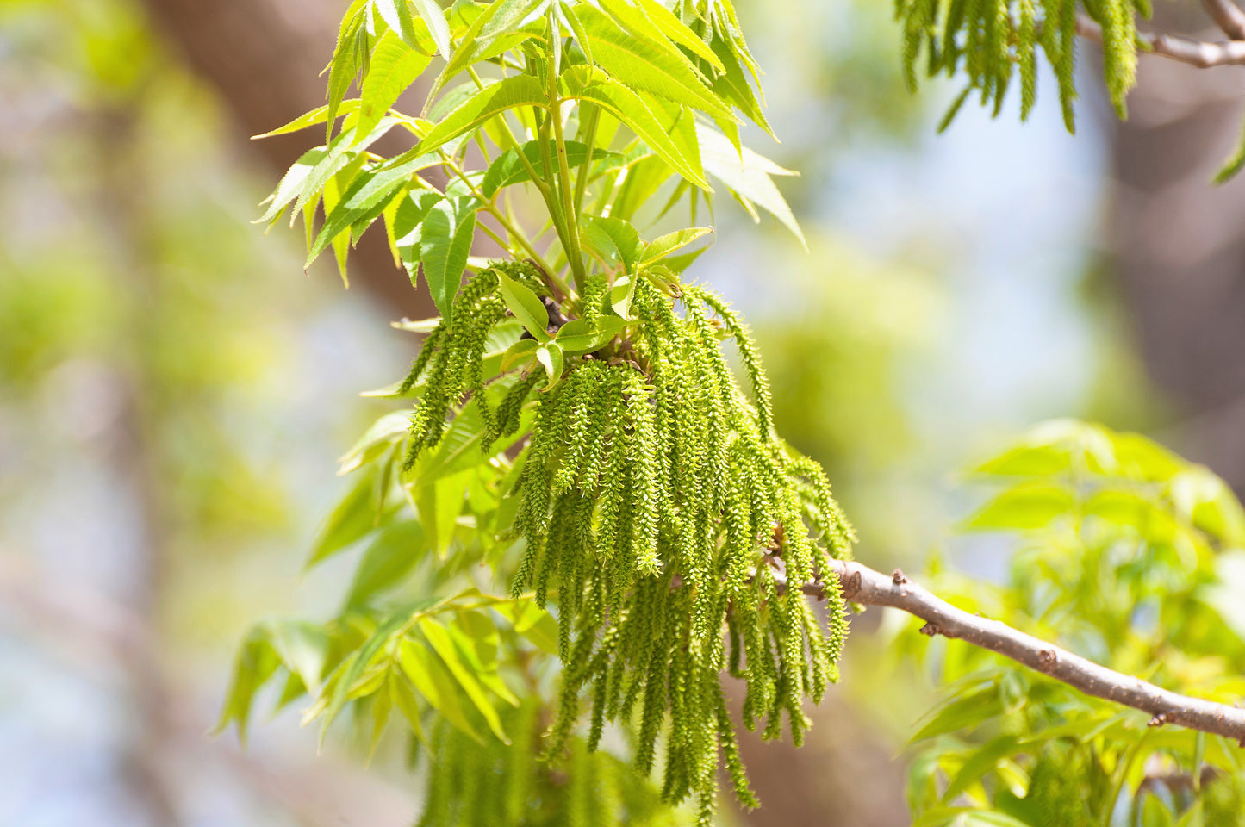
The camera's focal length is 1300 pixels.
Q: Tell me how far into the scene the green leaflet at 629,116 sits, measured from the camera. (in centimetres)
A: 33.5
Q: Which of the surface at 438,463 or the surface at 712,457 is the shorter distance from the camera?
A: surface at 712,457
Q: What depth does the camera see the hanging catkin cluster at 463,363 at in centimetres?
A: 33.8
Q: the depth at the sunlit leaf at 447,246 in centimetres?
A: 34.6
